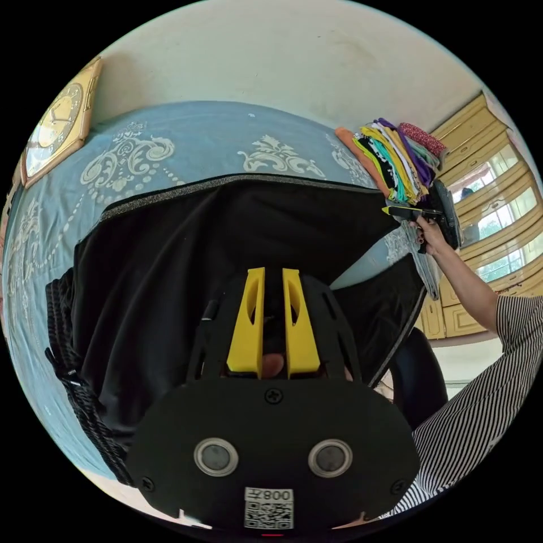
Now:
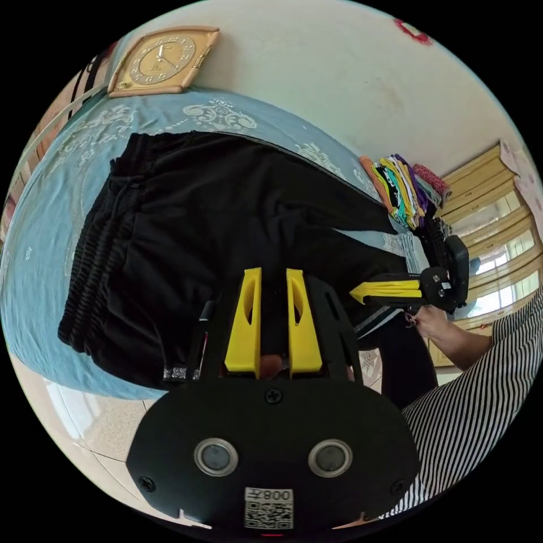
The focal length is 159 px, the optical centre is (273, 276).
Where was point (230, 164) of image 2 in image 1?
[133, 276]
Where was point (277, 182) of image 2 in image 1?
[208, 269]
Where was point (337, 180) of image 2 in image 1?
[311, 185]
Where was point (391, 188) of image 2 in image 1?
[383, 164]
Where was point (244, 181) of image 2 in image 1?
[158, 302]
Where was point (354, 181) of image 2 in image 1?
[336, 170]
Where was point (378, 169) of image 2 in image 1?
[361, 141]
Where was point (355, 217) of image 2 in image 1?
[345, 243]
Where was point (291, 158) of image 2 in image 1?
[230, 190]
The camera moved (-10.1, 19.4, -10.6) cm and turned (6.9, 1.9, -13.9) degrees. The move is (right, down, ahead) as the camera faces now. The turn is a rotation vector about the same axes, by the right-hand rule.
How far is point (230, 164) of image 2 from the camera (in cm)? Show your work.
In image 1: (133, 276)
Lens distortion: too large to triangulate
Depth by eye ≈ 26.1 cm
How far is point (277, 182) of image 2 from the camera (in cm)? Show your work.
In image 1: (208, 269)
Lens distortion: too large to triangulate
Depth by eye ≈ 31.0 cm
